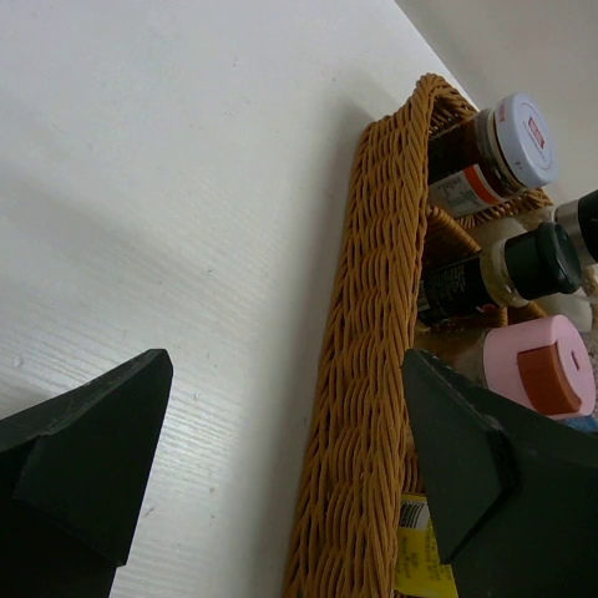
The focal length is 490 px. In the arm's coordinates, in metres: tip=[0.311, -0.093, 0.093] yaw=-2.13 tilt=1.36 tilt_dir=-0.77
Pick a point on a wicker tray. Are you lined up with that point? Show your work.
Wicker tray: pixel (360, 464)
Going straight down, the gripper lands at: (155, 399)
Offset right in the image ≈ 0.079 m
Offset up in the image ≈ -0.024 m
Image right, in the arm's axes = (cos(yaw), sin(yaw)) = (cos(-2.13), sin(-2.13)) = (-0.531, -0.848)
Image up, in the arm's axes = (-sin(yaw), cos(yaw)) = (0.848, -0.531)
Move = offset right × image right + offset up × image up = 0.079 × (-0.531, -0.848) + (-0.024) × (0.848, -0.531) = (-0.062, -0.054) m
Goal = tip + move = (0.311, -0.093) + (-0.062, -0.054) = (0.249, -0.147) m
Length of the move = √((-0.062)² + (-0.054)²) = 0.082 m
Lined up (within 0.02 m)? 0.082 ≥ 0.02, so no
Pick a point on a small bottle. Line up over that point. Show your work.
Small bottle: pixel (535, 264)
Going straight down, the gripper lands at: (155, 399)
Offset right in the image ≈ 0.149 m
Offset up in the image ≈ 0.075 m
Image right, in the arm's axes = (cos(yaw), sin(yaw)) = (cos(-2.13), sin(-2.13)) = (-0.531, -0.848)
Image up, in the arm's axes = (-sin(yaw), cos(yaw)) = (0.848, -0.531)
Move = offset right × image right + offset up × image up = 0.149 × (-0.531, -0.848) + 0.075 × (0.848, -0.531) = (-0.016, -0.166) m
Goal = tip + move = (0.311, -0.093) + (-0.016, -0.166) = (0.295, -0.259) m
Length of the move = √((-0.016)² + (-0.166)²) = 0.167 m
Lined up to begin with (within 0.02 m)? 0.167 ≥ 0.02, so no
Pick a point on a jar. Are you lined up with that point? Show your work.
Jar: pixel (496, 156)
Going straight down, the gripper lands at: (155, 399)
Offset right in the image ≈ 0.157 m
Offset up in the image ≈ 0.158 m
Image right, in the arm's axes = (cos(yaw), sin(yaw)) = (cos(-2.13), sin(-2.13)) = (-0.531, -0.848)
Image up, in the arm's axes = (-sin(yaw), cos(yaw)) = (0.848, -0.531)
Move = offset right × image right + offset up × image up = 0.157 × (-0.531, -0.848) + 0.158 × (0.848, -0.531) = (0.051, -0.217) m
Goal = tip + move = (0.311, -0.093) + (0.051, -0.217) = (0.362, -0.310) m
Length of the move = √(0.051² + (-0.217)²) = 0.223 m
Lined up (within 0.02 m)? 0.223 ≥ 0.02, so no
